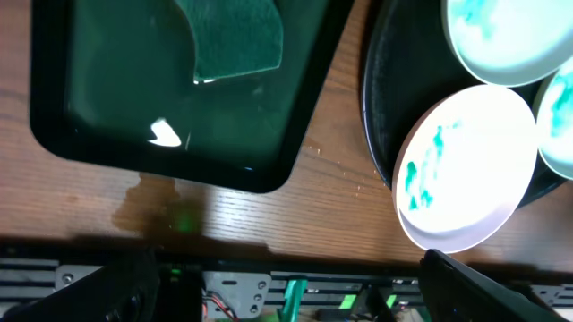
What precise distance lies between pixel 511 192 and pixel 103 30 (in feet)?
1.455

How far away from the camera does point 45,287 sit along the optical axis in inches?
10.42

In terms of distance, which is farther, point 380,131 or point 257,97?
point 380,131

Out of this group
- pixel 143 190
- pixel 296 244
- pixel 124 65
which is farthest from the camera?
pixel 296 244

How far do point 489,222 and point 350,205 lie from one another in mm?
176

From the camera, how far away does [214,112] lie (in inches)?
9.82

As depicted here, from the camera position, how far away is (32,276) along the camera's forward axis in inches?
10.20

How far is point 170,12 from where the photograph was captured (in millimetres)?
212

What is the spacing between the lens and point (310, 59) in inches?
9.71

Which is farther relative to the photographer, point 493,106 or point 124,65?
point 493,106

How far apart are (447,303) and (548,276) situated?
22.70 inches

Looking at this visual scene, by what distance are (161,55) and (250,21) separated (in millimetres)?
75

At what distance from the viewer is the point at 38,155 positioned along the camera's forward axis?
235 mm

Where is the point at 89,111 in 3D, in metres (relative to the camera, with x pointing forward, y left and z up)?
(0.226, 0.156, 0.040)

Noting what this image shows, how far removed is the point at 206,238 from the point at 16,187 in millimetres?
167

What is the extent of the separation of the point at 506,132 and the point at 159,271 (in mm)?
391

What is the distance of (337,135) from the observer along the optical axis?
0.949 ft

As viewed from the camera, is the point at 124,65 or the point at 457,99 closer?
the point at 124,65

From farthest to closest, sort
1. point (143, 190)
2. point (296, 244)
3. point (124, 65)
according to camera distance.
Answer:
point (296, 244), point (143, 190), point (124, 65)

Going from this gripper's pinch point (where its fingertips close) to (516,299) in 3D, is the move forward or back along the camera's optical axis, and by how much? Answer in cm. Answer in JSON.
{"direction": "back", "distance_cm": 3.3}

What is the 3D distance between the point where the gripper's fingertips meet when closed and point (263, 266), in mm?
244

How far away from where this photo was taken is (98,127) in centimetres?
23.3

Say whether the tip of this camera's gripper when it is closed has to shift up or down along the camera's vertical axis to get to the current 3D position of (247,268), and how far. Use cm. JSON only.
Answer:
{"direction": "down", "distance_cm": 8.2}

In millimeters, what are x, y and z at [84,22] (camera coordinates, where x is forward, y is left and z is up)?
(202, 143, 98)

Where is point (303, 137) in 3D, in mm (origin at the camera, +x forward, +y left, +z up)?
(243, -13, 20)

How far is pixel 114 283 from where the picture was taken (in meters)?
0.073

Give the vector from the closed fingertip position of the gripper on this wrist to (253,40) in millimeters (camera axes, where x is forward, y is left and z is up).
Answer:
(114, 24, 121)
